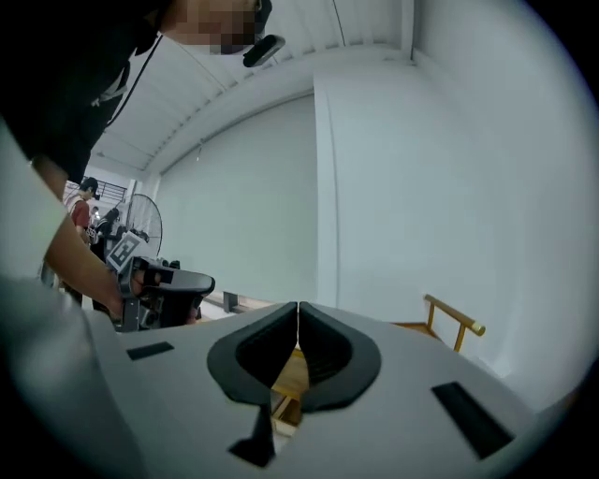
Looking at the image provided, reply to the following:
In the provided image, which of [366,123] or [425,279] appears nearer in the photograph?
[425,279]

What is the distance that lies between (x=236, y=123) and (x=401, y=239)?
2.039 meters

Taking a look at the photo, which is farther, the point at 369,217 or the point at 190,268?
the point at 190,268

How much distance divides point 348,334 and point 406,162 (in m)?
0.868

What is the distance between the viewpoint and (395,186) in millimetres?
611

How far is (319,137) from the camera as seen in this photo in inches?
30.72

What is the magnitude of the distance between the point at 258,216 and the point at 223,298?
0.949 metres

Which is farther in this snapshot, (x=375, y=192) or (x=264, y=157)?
(x=264, y=157)

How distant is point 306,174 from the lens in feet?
3.192

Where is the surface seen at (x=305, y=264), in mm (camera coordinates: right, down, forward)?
(27, 187, 906)

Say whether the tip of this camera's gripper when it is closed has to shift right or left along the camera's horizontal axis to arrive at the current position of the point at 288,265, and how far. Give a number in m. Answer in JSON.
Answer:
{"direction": "left", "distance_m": 0.078}

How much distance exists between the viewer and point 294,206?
975 mm

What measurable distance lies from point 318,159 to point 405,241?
63.9 cm

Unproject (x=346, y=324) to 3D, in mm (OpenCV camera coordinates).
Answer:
(26, 52, 73)

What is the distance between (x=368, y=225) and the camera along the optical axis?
2.110 ft

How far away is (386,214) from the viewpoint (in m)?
0.618

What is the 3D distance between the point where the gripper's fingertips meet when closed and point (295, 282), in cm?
85.3

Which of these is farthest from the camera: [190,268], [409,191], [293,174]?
[190,268]

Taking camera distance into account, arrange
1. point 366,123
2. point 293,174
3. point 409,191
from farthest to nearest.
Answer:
1. point 293,174
2. point 366,123
3. point 409,191

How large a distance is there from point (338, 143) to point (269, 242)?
0.796m

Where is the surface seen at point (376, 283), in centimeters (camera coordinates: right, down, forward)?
(35.3, 22.3, 60.2)

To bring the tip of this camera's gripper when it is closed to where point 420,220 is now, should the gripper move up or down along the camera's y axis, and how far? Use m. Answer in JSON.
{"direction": "up", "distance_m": 0.125}

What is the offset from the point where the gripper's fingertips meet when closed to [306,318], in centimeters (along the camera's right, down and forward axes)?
(1.1, 0.7, -1.3)

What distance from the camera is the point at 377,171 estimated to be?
2.128 ft

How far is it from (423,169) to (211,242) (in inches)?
66.88

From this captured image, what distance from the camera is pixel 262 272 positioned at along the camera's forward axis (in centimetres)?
100.7

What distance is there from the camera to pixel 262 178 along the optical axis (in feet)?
3.617
